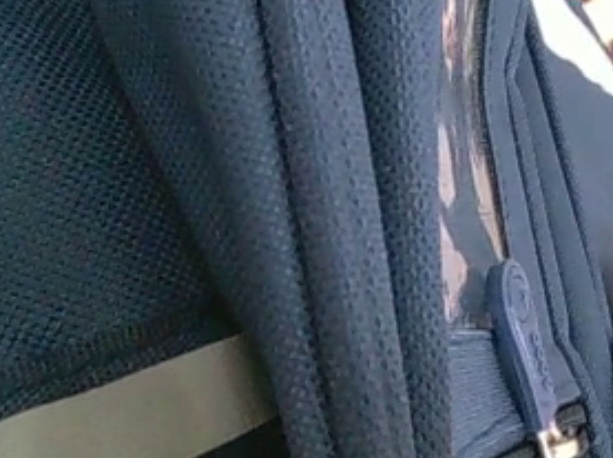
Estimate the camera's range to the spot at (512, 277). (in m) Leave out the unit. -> 0.150
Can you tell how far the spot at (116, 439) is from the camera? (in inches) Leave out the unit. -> 3.6
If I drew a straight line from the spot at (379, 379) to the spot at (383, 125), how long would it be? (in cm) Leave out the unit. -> 2.1
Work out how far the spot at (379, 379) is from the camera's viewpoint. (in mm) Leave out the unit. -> 67
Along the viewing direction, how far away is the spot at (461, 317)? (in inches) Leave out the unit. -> 5.6
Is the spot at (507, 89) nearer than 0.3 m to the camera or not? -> yep
